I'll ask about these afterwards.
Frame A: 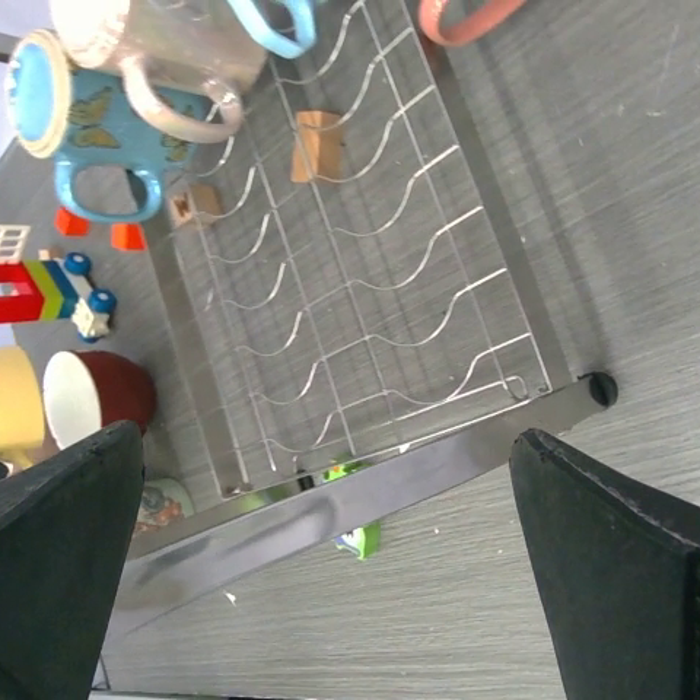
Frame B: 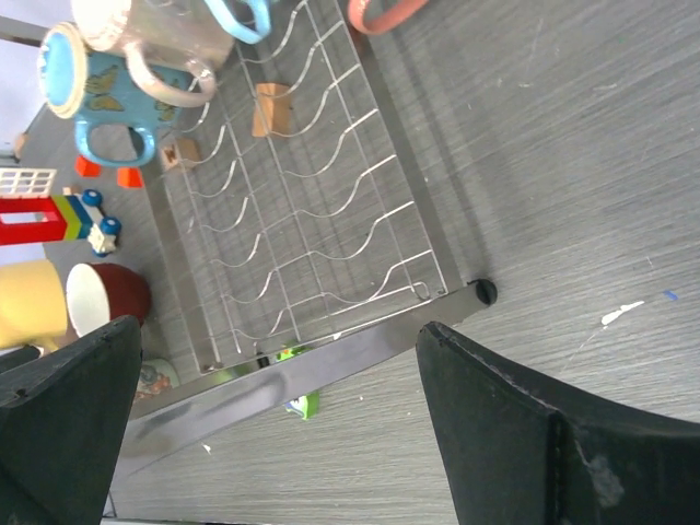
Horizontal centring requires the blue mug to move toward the right.
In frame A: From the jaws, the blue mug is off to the left as seen in the photo.
